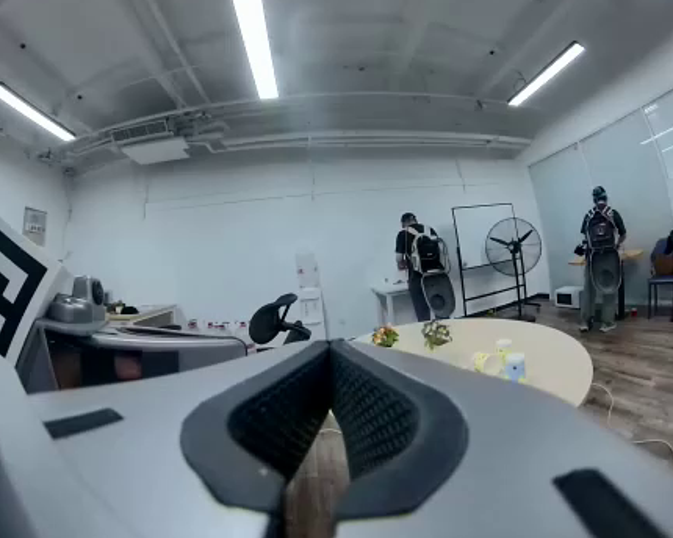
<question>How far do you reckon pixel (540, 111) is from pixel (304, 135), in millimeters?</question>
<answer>3883 millimeters.</answer>
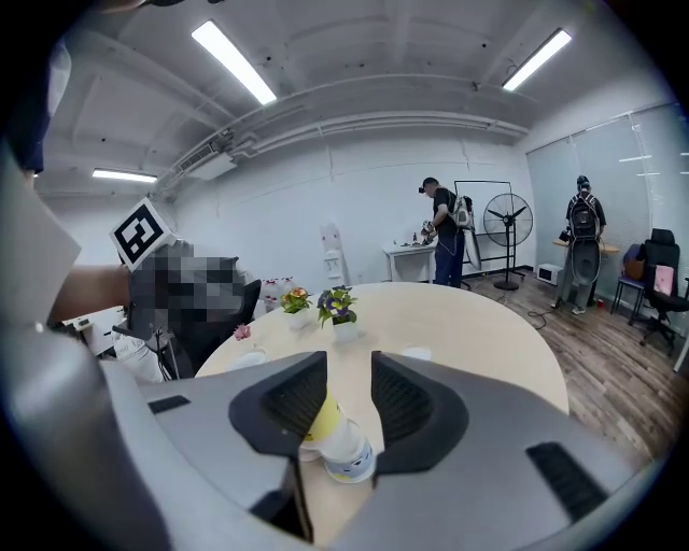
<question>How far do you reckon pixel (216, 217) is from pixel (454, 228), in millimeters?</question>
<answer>4218 millimeters.</answer>
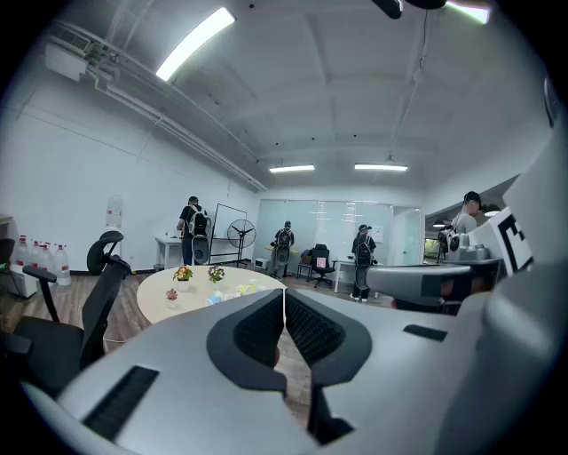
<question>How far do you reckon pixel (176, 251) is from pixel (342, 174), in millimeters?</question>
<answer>4949 millimeters.</answer>
